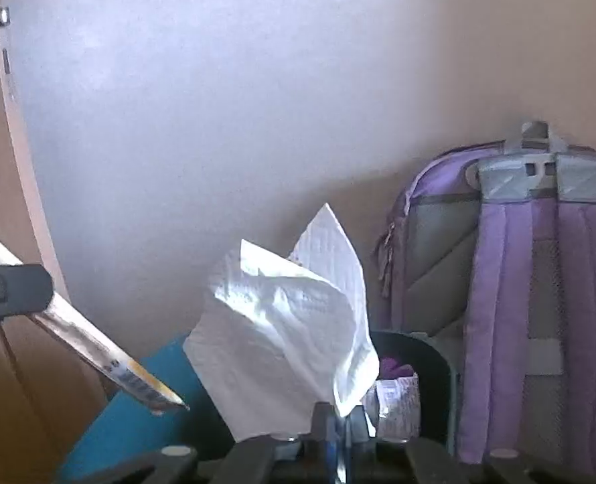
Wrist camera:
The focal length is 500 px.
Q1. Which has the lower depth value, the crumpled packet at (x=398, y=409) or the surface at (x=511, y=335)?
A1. The crumpled packet at (x=398, y=409)

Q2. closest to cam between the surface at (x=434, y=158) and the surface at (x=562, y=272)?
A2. The surface at (x=562, y=272)

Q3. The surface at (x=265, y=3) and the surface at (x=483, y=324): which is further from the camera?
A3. The surface at (x=265, y=3)

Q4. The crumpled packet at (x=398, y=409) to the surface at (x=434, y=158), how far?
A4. About 0.305 m

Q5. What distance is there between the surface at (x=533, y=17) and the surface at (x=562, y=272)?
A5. About 0.275 m

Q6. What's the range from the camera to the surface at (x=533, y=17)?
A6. About 0.455 m

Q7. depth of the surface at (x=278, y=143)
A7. About 0.582 m

